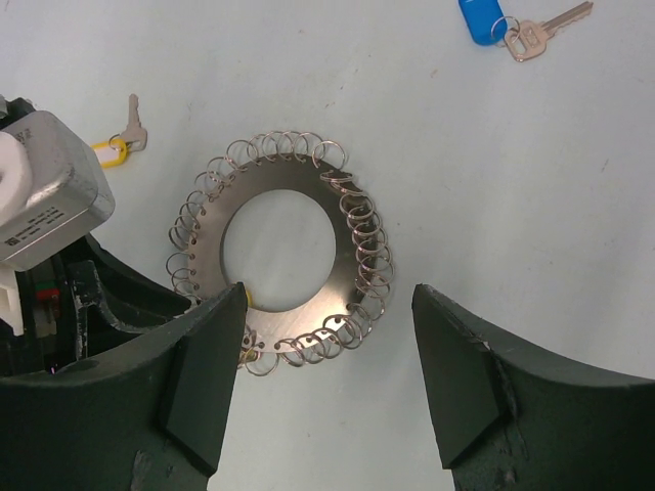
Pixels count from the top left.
the spot at (x=274, y=432) depth (centimetres): 27
depth to the spot at (x=288, y=437) (centimetres): 26
the spot at (x=184, y=89) camera range (centimetres): 33
the spot at (x=222, y=94) range from camera (centimetres): 31
